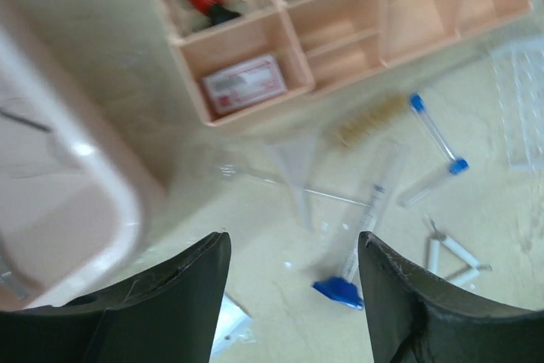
Operator: What side-to-side motion aligns the claw with the pink bin at (125, 198)?
Robot: left 91 mm
Operator: In gripper-forward terms, how far away is the pink bin at (125, 198) from the tips?
Robot: 29 mm
